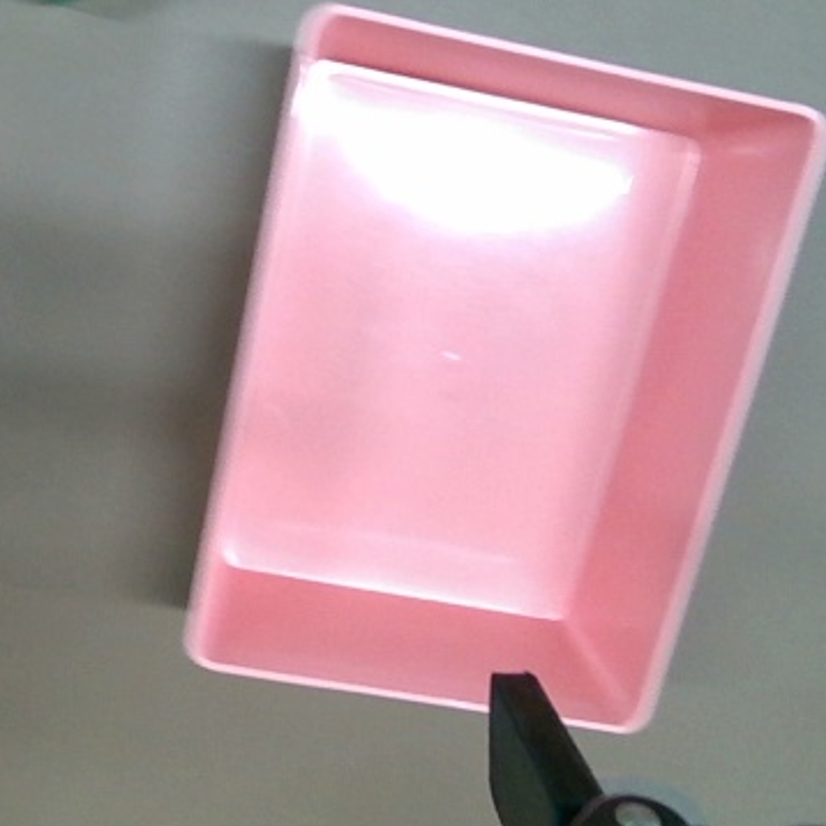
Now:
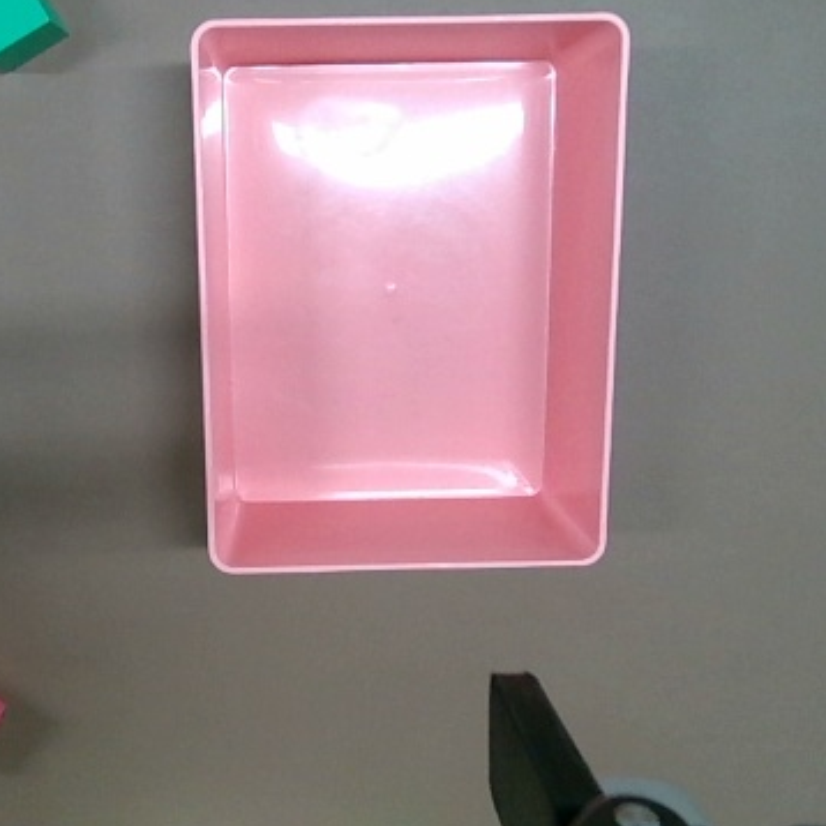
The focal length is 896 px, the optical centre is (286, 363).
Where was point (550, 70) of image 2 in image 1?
[693, 149]
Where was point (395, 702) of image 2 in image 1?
[347, 814]
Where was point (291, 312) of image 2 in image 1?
[331, 361]
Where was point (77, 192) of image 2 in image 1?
[109, 167]
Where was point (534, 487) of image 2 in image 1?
[559, 612]
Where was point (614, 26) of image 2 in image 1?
[811, 124]
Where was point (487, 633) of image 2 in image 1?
[467, 758]
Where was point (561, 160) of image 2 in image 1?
[680, 255]
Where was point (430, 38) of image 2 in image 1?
[581, 84]
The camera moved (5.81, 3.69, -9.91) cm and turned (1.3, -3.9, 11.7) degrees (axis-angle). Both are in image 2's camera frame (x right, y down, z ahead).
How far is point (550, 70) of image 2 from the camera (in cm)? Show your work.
Same point in image 1: (693, 149)
Lens distortion: small
With the camera's turn undone = (693, 149) rotated by (-1.3, 3.9, -11.7) degrees = (714, 78)
Disparity in x = 714 − 550 = 164 px
Pixels from centre = 714 − 286 = 428 px
Depth = (focal length × move right − pixels from centre × move ahead) / disparity = (896 × 5.81 − 428 × (-9.91)) / 164 = (5205.76 − (-4241.48)) / 164 = 9447.24 / 164 = 57.6 cm
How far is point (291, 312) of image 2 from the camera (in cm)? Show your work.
Same point in image 1: (331, 361)
Lens distortion: small
With the camera's turn undone = (331, 361) rotated by (-1.3, 3.9, -11.7) degrees = (393, 366)
Disparity in x = 393 − 291 = 102 px
Pixels from centre = 393 − 286 = 107 px
Depth = (focal length × move right − pixels from centre × move ahead) / disparity = (896 × 5.81 − 107 × (-9.91)) / 102 = (5205.76 − (-1060.37)) / 102 = 6266.13 / 102 = 61.4 cm
